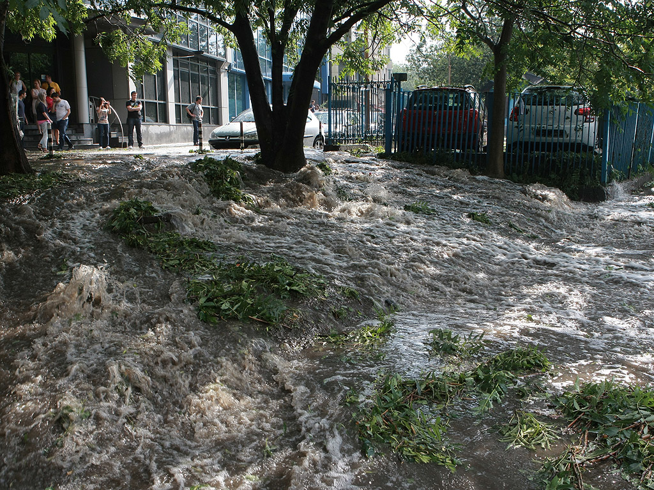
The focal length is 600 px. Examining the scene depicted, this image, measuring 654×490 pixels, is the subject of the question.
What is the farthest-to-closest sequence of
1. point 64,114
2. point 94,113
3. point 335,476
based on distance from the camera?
point 94,113 > point 64,114 > point 335,476

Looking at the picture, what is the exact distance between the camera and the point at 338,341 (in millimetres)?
5305

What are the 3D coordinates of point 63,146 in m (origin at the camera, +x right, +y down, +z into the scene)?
(-7.87, -2.95, 17.86)

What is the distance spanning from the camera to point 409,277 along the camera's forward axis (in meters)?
7.20

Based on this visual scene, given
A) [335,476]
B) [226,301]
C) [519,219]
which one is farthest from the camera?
[519,219]

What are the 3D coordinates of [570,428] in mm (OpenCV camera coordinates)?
(1529, 1155, 3764)

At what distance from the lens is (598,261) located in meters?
8.49

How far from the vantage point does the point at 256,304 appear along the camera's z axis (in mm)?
5438

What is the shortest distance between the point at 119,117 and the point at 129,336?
62.0 ft

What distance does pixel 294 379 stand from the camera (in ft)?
15.0

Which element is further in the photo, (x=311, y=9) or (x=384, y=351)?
(x=311, y=9)

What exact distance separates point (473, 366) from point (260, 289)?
2218 millimetres

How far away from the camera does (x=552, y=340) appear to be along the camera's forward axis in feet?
17.6

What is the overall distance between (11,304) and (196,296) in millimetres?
1622

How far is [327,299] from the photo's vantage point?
6.00 metres

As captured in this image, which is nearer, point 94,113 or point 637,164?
point 637,164

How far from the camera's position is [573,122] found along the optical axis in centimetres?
1417

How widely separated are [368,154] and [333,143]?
2.13 meters

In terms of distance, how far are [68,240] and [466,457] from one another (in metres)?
5.10

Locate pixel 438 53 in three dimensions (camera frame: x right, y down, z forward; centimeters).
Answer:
(332, -570, 1783)

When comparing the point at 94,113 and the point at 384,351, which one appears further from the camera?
the point at 94,113

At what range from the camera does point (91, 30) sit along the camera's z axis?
21312 mm

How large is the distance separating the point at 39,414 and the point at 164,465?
959 mm
